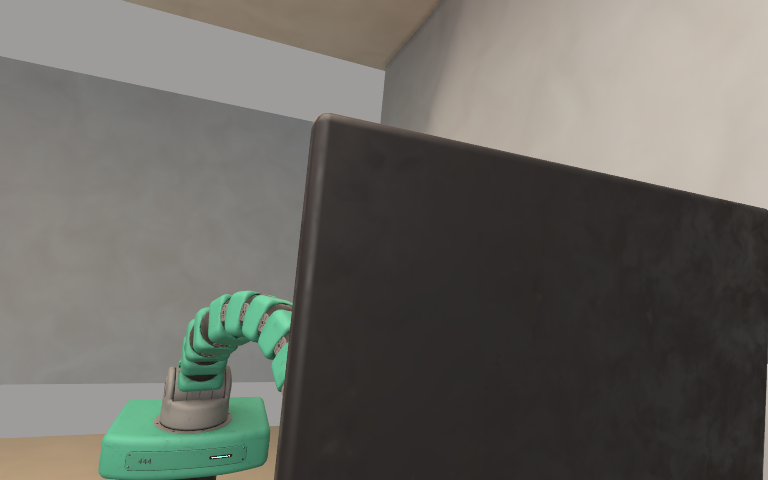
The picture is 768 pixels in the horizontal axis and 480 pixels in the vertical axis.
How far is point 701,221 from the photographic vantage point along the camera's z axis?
498 mm

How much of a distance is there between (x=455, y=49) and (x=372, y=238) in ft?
7.11

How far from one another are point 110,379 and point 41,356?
623 millimetres

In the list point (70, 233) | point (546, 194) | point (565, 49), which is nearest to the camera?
point (546, 194)

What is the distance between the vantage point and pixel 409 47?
2.88 metres

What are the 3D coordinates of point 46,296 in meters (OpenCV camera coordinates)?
(-3.189, 0.534, 3.919)

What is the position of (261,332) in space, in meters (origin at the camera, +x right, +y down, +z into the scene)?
(-0.226, 0.171, 0.765)

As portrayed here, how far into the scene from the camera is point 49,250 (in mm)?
3936

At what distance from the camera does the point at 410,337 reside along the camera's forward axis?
361 millimetres

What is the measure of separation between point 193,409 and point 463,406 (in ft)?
2.86

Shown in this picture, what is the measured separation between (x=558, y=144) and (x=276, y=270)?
377.2 centimetres

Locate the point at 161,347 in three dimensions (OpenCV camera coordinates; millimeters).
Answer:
(-2278, 1100, 4247)

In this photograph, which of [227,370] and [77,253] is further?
[77,253]

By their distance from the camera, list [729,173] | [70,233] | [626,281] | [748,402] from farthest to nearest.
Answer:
[70,233] > [729,173] > [748,402] > [626,281]

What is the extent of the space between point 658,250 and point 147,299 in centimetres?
465.9

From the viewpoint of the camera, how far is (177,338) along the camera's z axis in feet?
14.11

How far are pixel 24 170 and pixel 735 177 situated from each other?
5.12m

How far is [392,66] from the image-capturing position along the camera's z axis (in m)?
3.17

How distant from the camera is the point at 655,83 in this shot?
3.640 feet

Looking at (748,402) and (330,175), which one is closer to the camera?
(330,175)

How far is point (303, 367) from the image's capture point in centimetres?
32.9

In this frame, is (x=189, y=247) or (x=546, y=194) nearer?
(x=546, y=194)

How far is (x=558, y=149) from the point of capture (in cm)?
142.1
